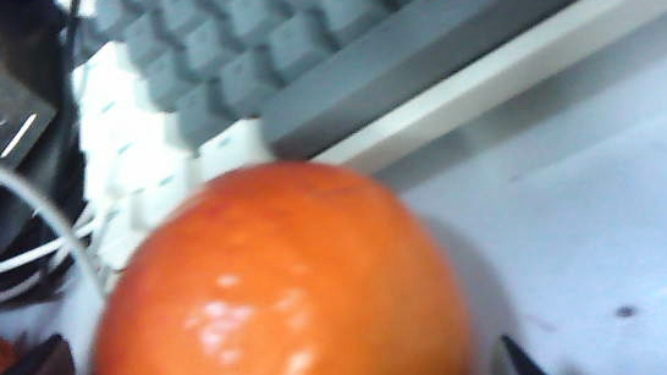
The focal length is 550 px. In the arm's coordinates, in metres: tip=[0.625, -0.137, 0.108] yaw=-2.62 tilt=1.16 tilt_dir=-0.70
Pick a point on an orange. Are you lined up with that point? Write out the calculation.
Orange: at (287, 291)
Going straight down, the gripper lands at: (278, 343)
Error right in the picture ≈ 0.012 m
Error up in the picture ≈ 0.005 m
Picture right, in the arm's axes = (cos(yaw), sin(yaw)) = (cos(-2.62), sin(-2.62)) = (-0.867, -0.498)
Picture up, in the arm's axes = (-sin(yaw), cos(yaw)) = (0.498, -0.867)
Move = error right × picture right + error up × picture up = 0.012 × (-0.867, -0.498) + 0.005 × (0.498, -0.867) = (-0.008, -0.010) m
New position = tip + move = (0.625, -0.137) + (-0.008, -0.010) = (0.617, -0.147) m
Distance to move = √((-0.008)² + (-0.010)²) = 0.013 m
Lined up (within 0.02 m)? 0.013 < 0.02, so yes
